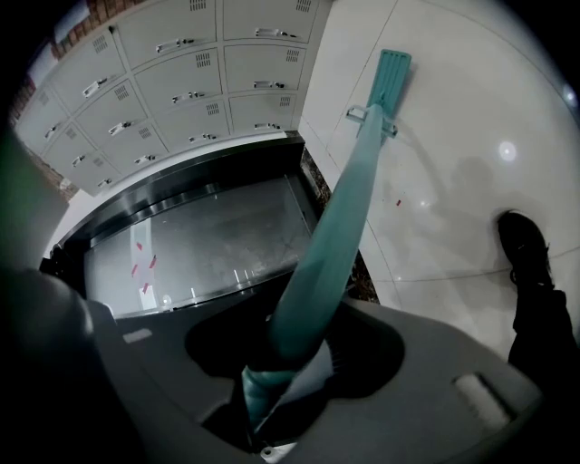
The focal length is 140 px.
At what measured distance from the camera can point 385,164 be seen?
1.356 feet

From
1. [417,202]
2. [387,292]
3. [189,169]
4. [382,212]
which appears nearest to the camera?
[417,202]

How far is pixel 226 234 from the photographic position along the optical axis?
799 mm

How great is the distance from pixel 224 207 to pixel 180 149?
499mm

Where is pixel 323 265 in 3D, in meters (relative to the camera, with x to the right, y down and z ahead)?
(0.019, 0.022, 0.081)

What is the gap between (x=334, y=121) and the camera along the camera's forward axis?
1.793 ft

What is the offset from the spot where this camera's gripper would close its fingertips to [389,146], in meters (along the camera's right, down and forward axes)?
(0.346, -0.345, 0.263)

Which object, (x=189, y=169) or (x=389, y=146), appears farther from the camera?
(x=189, y=169)

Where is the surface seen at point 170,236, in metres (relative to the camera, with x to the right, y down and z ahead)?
(-0.794, 0.037, 0.730)

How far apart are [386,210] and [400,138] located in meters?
0.271

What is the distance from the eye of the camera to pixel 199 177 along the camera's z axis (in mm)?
774

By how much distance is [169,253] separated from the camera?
69.6 cm

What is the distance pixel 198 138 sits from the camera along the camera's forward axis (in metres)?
0.658

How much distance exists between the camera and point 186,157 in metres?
0.694

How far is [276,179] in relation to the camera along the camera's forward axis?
977 millimetres

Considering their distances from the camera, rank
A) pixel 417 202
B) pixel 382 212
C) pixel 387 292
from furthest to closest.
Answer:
pixel 387 292 > pixel 382 212 > pixel 417 202

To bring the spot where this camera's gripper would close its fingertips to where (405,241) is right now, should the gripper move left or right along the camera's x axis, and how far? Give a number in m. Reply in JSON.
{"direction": "right", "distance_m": 0.438}

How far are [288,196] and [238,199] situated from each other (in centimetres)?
34.6

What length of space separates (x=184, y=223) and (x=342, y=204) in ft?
3.300

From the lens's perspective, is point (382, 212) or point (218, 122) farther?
point (218, 122)

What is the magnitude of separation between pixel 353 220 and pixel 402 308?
72.2cm

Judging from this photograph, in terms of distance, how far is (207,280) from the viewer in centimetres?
69.9

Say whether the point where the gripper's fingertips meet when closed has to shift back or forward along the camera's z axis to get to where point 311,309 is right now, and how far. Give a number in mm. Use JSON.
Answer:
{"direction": "back", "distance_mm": 33}

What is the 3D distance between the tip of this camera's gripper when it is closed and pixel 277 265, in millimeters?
710

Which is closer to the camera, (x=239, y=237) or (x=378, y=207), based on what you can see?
(x=378, y=207)

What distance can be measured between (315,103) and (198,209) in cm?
97.8

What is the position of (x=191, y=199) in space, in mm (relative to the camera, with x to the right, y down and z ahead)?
(-694, -214, 818)
